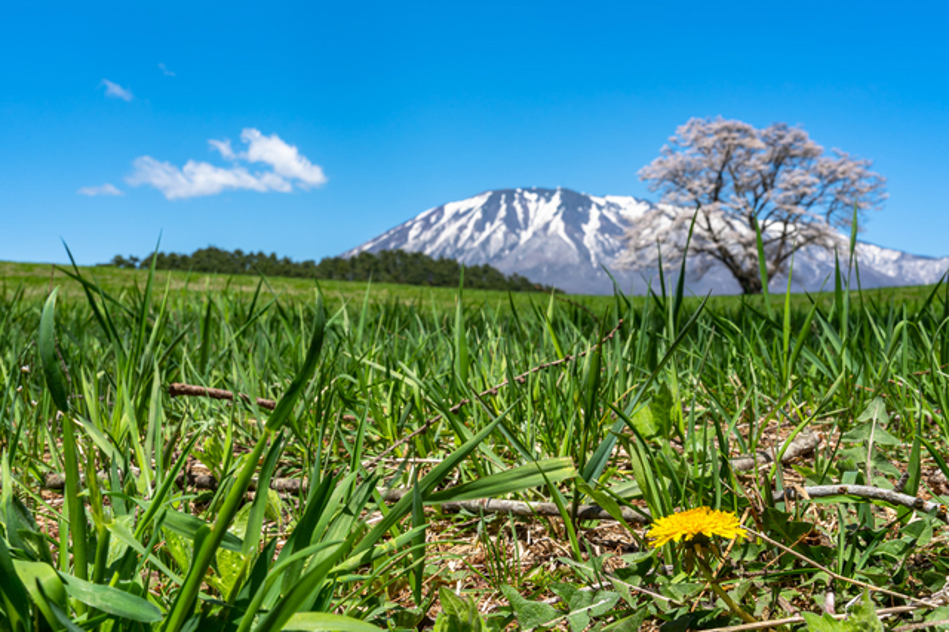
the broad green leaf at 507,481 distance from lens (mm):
304
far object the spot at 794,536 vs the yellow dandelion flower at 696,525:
spot at 794,536
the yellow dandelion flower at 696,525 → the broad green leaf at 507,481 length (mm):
85
